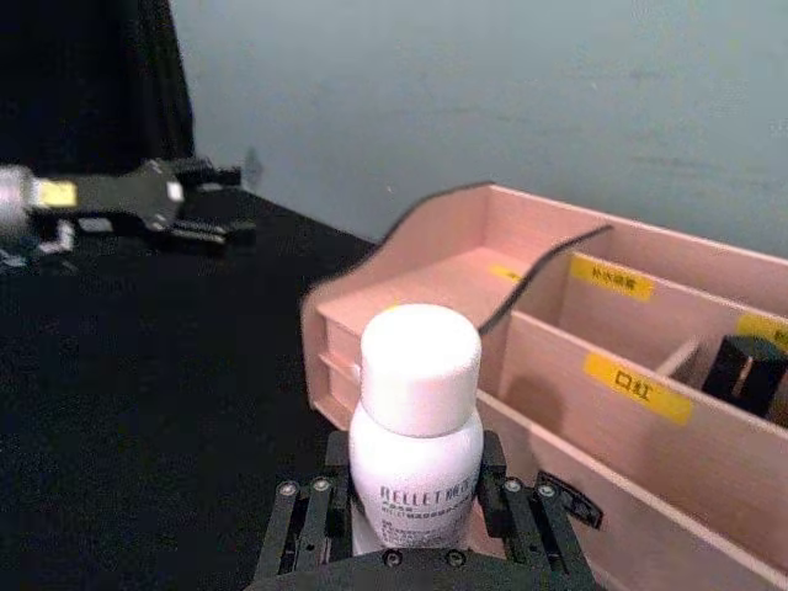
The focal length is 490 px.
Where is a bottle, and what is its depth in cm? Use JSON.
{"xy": [416, 437], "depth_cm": 12.9}
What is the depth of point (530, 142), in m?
0.447
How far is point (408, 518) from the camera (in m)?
0.138
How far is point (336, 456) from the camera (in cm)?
14.6
